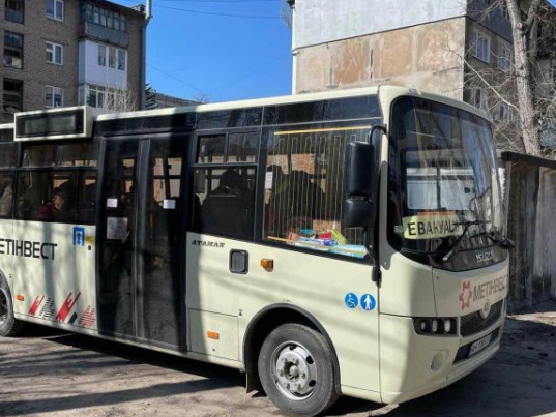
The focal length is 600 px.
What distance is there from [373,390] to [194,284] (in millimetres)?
2073

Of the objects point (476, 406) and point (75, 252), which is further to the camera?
point (75, 252)

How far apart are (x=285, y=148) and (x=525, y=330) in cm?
552

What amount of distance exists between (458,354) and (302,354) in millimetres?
1282

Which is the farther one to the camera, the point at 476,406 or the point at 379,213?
the point at 476,406

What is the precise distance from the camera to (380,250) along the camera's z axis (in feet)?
14.9

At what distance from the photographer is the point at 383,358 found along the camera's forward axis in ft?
14.9

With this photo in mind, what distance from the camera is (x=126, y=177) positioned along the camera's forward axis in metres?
6.47

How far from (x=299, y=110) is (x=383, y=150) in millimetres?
937

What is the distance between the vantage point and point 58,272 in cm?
715

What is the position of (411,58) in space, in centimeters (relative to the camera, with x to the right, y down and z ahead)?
(612, -686, 2749)

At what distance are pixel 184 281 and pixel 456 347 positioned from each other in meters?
2.63

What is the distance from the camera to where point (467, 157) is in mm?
5289

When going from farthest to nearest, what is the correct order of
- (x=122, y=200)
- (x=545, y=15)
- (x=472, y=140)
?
(x=545, y=15) → (x=122, y=200) → (x=472, y=140)

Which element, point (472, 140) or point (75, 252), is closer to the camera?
point (472, 140)

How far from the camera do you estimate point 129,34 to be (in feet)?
136

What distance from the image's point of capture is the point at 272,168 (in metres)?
5.30

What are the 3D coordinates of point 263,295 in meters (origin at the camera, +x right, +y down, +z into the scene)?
(-0.12, 0.76, 5.25)

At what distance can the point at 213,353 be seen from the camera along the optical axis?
5.69 meters

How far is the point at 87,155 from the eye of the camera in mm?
6913

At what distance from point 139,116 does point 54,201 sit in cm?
167

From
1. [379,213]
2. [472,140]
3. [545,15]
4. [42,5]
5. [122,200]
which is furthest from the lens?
[42,5]

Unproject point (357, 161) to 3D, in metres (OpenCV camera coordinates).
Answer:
(0.58, -0.34, 4.39)
